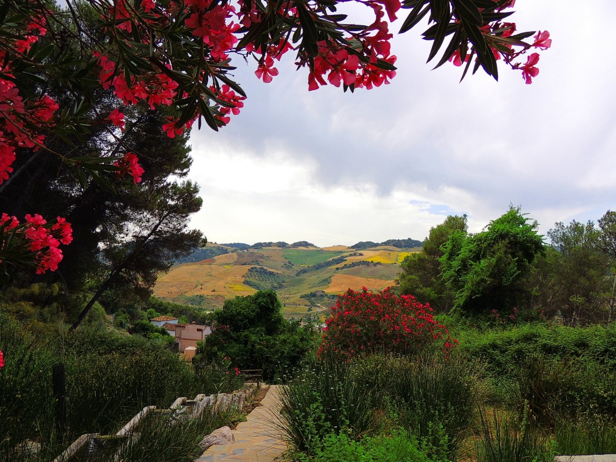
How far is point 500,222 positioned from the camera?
558 inches

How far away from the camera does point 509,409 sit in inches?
192

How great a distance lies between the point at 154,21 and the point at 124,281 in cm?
1480

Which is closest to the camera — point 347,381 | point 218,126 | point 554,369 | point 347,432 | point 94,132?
point 218,126

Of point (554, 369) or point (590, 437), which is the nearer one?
point (590, 437)

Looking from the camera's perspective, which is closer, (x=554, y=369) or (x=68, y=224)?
(x=68, y=224)

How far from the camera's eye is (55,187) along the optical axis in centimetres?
1238

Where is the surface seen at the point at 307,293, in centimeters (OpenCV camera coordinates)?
(-14, 951, 5516)

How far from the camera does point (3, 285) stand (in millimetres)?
1765

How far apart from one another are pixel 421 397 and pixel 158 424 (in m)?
2.47

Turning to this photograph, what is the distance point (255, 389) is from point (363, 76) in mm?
8736

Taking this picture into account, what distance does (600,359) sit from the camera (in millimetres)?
6344

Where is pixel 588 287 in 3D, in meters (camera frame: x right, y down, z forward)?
(18.05, 3.63, 23.28)

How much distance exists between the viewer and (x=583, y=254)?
77.2 feet

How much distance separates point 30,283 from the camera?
39.3ft

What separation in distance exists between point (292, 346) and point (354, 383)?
8.12 m

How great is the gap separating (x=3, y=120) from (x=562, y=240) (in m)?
31.3

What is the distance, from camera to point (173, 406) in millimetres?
4027

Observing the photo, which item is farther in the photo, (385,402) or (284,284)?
(284,284)

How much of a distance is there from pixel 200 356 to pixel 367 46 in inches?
505

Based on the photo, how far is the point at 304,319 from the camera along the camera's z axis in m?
13.1

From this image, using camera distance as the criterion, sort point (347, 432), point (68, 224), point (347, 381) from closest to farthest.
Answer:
point (68, 224) < point (347, 432) < point (347, 381)

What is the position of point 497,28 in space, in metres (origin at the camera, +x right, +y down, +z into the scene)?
(0.57, -0.61, 1.09)
